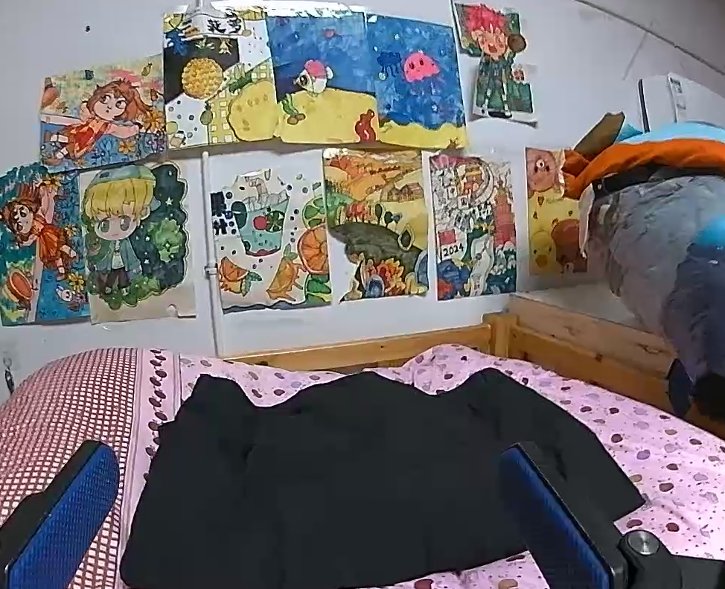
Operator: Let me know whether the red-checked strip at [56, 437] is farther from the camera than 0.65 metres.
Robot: No.
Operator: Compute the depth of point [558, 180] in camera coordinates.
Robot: Approximately 127.5 centimetres.
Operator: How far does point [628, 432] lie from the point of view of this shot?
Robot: Approximately 56.5 centimetres.
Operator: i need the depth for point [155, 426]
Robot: Approximately 55.1 centimetres.
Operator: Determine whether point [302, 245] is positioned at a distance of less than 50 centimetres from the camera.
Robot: No.
